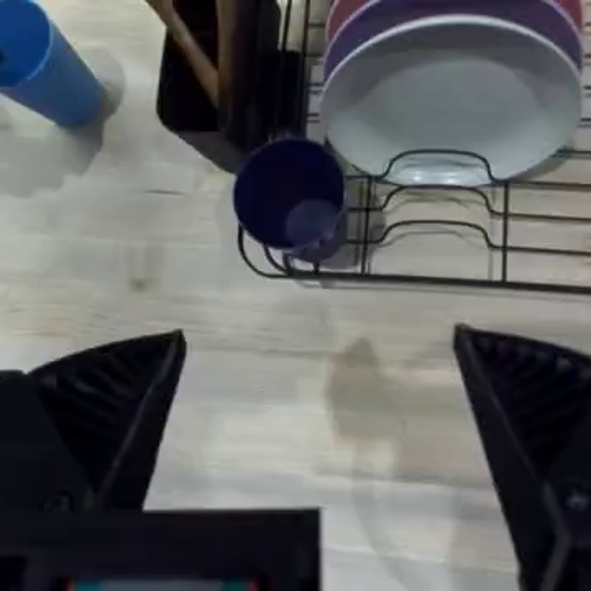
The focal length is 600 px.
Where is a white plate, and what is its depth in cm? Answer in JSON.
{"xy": [458, 82], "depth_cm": 41.0}
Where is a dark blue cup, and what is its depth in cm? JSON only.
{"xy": [291, 210], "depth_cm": 49.0}
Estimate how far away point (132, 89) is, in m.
0.552
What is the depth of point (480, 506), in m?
0.464
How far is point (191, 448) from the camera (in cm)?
49.9
